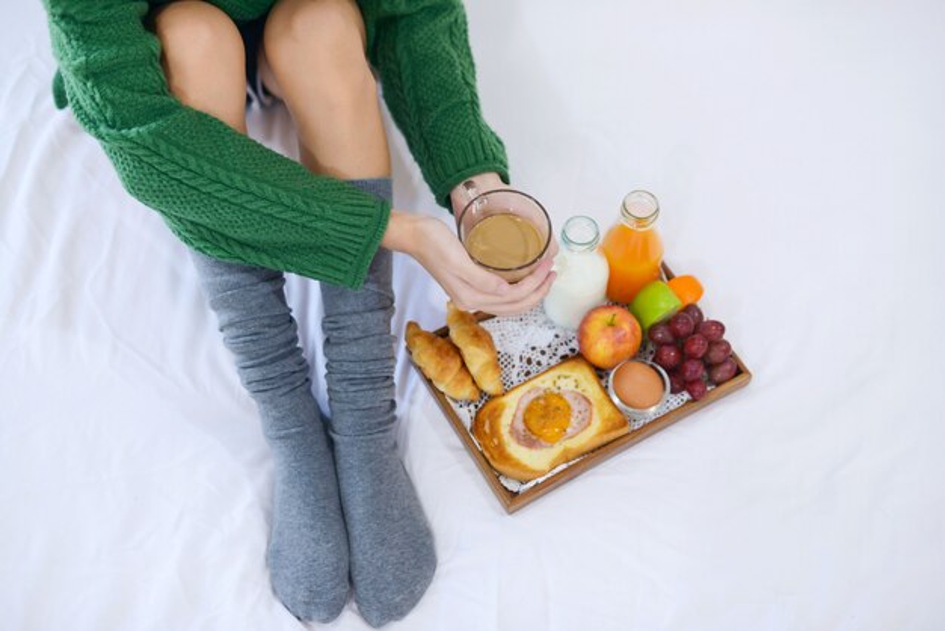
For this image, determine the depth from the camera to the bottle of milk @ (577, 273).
107.9 cm
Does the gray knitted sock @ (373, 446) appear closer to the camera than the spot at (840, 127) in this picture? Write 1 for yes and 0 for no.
1
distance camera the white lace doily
113.6 cm
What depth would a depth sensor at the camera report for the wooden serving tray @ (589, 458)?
106.2 cm
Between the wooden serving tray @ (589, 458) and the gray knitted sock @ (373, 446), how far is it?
21.7 cm
